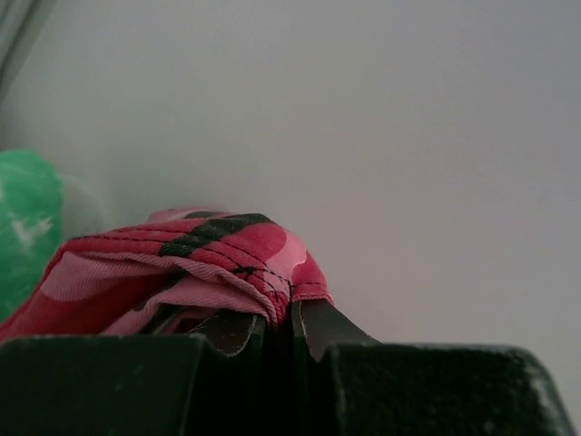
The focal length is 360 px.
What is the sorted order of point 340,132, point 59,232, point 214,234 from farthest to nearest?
point 59,232 → point 340,132 → point 214,234

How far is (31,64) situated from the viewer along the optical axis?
412 millimetres

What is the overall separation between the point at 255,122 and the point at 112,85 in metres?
0.179

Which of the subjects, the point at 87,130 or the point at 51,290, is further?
the point at 87,130

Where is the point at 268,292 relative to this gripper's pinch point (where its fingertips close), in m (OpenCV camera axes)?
(-0.002, -0.002, -0.055)

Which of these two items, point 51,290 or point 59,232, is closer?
point 51,290

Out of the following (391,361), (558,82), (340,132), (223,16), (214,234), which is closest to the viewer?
(391,361)

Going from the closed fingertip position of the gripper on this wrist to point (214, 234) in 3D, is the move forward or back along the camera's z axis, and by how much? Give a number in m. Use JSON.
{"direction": "back", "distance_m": 0.046}

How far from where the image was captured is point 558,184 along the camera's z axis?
185 mm

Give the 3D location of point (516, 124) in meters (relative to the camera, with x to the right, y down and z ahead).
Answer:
(0.122, -0.052, 0.191)

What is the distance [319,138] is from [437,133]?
0.080m

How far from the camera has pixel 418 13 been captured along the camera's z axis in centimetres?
20.7

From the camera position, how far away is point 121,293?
0.342ft

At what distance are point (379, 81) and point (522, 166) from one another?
98mm

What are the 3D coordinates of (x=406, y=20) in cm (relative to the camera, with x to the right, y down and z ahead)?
(6.9, -12.0, 21.0)

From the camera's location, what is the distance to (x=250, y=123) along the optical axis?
283mm

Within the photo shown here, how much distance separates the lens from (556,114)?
0.594ft

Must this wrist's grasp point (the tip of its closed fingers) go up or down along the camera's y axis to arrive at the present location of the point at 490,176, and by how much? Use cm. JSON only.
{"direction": "up", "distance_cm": 4.5}

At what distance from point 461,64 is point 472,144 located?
46mm

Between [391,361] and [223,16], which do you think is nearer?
[391,361]

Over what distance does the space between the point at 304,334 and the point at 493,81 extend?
0.619 ft

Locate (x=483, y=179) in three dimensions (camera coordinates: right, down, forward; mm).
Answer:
(111, -24, 203)

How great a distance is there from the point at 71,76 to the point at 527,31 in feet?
1.372

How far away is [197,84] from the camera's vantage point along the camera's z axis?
0.992ft

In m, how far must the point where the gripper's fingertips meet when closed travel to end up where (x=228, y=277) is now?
0.061

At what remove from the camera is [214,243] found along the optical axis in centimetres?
9.9

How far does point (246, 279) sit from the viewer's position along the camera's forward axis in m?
0.091
